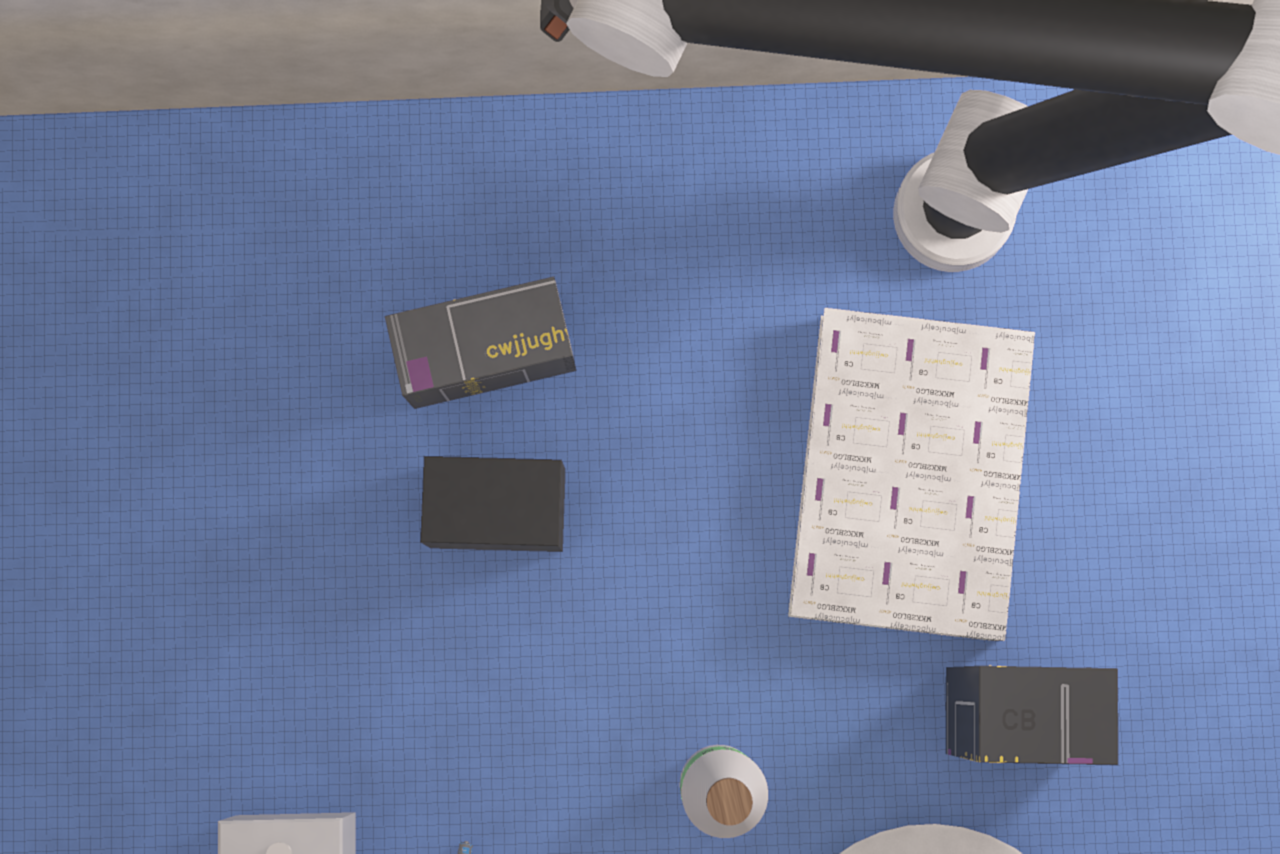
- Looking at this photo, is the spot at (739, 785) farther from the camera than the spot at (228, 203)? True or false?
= False
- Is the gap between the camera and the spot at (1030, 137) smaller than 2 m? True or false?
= True
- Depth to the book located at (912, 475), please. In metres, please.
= 1.56
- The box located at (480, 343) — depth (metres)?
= 1.53
